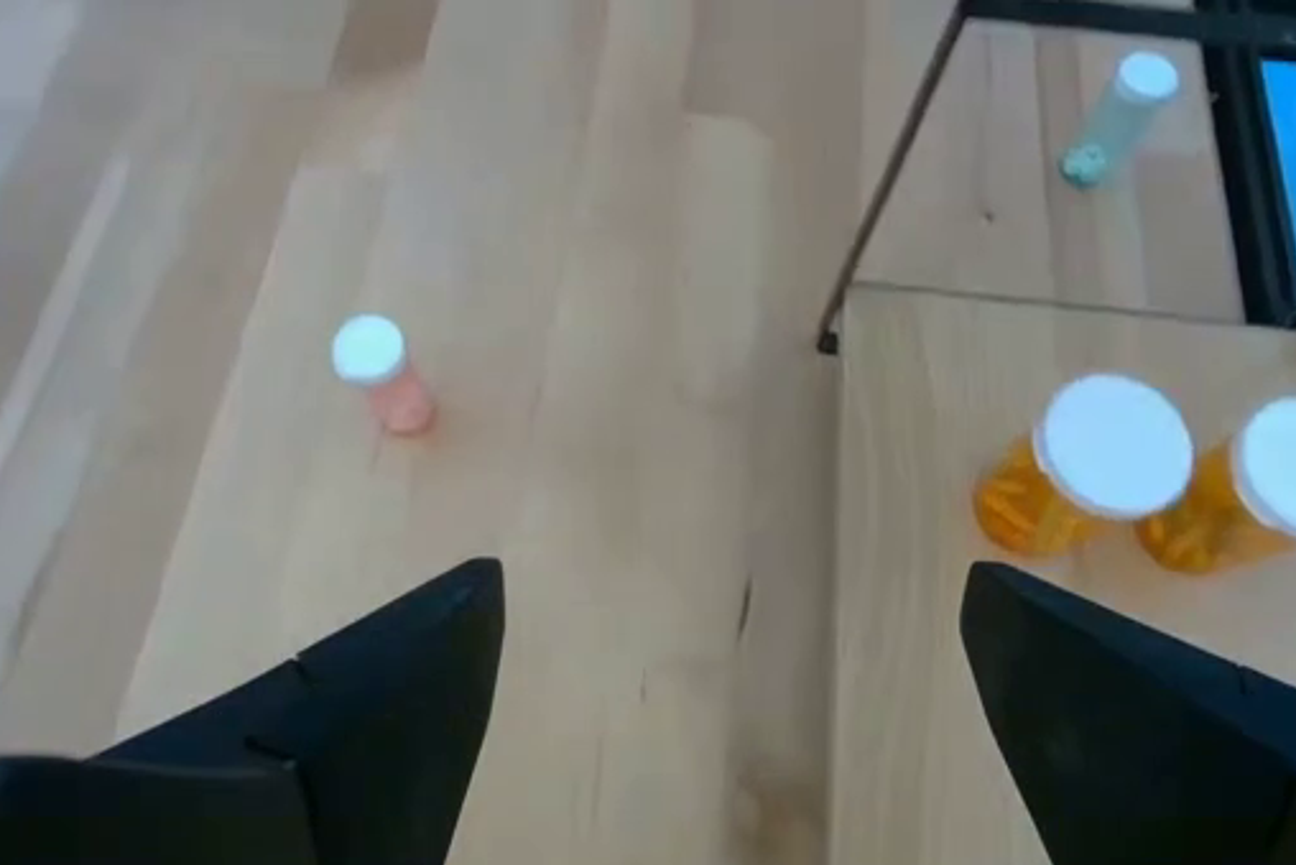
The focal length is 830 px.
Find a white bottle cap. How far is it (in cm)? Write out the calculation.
Location: (1113, 442)
Edges: (1046, 409), (1185, 485)
Span in the image = √((1185 - 1046)² + (485 - 409)²) = 158 px
Actual span ≈ 4.5 cm
Distance from the camera = focal length × actual span / span in the image = 830 × 4.5 / 158 = 23.6 cm
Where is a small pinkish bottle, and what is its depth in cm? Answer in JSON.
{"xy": [371, 343], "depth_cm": 30.9}
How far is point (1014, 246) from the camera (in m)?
0.407
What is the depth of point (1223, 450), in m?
0.261
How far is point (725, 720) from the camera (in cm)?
32.5
